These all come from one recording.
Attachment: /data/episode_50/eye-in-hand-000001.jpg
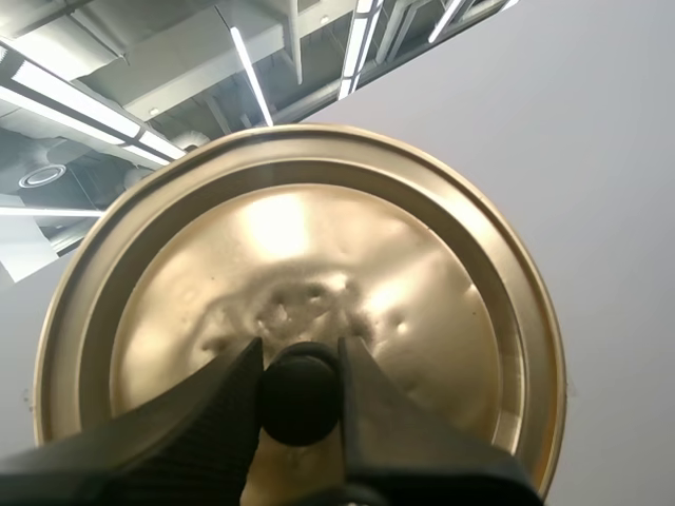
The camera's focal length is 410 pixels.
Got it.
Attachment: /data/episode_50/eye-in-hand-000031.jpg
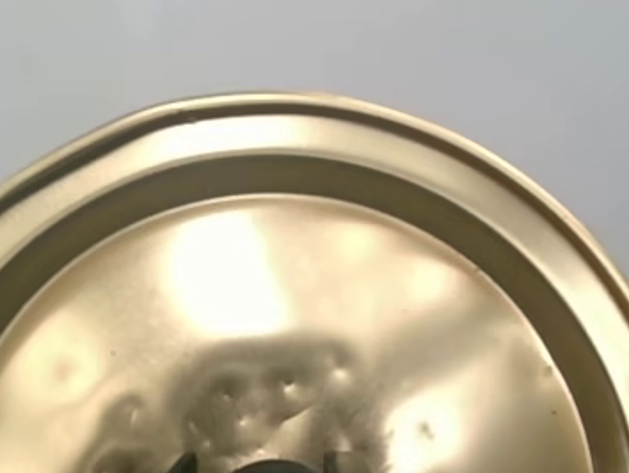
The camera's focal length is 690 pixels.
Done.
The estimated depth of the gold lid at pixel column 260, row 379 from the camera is 0.14 meters.
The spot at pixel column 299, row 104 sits 0.14 meters from the camera.
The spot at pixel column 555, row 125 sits 0.32 meters from the camera.
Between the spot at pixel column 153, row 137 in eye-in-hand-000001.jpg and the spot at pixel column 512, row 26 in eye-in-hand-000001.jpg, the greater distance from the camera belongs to the spot at pixel column 153, row 137 in eye-in-hand-000001.jpg.
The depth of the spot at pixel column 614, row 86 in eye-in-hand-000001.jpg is 0.35 meters.
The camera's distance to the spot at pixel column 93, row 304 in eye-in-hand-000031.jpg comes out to 0.15 meters.
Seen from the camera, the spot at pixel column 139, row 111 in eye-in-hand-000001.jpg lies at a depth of 2.73 meters.
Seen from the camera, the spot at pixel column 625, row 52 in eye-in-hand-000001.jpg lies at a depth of 0.36 meters.
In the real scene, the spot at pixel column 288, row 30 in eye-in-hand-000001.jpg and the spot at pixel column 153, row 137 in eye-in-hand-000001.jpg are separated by 1.20 meters, point to point.
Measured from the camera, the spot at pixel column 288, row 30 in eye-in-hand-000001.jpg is 2.67 meters away.
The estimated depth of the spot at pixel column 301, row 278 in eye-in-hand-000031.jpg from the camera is 0.15 meters.
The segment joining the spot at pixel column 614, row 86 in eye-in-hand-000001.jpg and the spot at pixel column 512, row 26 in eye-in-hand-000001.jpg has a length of 0.10 meters.
